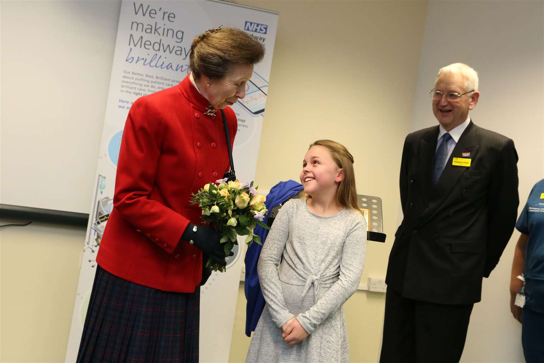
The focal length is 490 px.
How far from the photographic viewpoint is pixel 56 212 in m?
3.31

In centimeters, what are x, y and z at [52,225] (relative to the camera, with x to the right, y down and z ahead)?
(-150, 30, 337)

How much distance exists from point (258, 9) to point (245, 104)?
2.12 ft

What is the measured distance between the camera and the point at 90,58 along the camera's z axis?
3367mm

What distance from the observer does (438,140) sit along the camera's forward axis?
2525 millimetres

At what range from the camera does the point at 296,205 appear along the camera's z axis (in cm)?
220

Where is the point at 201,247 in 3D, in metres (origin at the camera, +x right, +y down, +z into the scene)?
(-0.23, 0.21, 1.60)

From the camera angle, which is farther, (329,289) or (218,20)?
(218,20)

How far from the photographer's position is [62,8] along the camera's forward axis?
330 cm

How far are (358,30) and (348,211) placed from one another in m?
2.21

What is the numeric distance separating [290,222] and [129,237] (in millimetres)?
760

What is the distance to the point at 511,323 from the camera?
289cm

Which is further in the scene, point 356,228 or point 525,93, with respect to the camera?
point 525,93

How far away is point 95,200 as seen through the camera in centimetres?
321

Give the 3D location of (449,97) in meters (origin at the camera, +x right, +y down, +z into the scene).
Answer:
(0.87, -0.41, 2.43)

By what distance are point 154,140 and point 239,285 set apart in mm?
2302

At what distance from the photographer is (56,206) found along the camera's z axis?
11.0ft

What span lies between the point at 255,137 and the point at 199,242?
1.90 meters

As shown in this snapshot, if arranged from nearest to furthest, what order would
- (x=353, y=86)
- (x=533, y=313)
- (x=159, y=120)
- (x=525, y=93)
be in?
(x=159, y=120), (x=533, y=313), (x=525, y=93), (x=353, y=86)

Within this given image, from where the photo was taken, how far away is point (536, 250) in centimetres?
239

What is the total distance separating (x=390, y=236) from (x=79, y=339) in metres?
2.49

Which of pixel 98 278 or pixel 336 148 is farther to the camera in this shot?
pixel 336 148

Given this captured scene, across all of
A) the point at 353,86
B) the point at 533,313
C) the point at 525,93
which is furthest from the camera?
the point at 353,86
